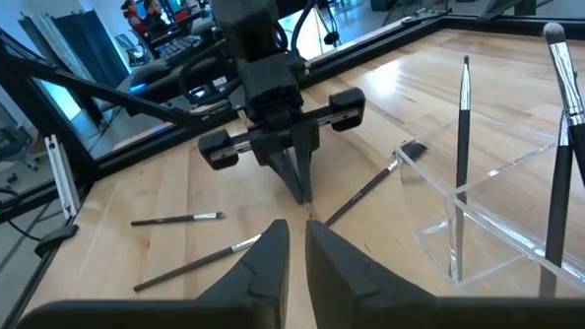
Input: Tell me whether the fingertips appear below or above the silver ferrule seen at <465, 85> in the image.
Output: The fingertips appear below the silver ferrule seen at <465, 85> in the image.
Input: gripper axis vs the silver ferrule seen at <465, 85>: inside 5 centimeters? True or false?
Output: false
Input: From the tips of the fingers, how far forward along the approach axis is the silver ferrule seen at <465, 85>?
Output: That'd be 0.116 meters.
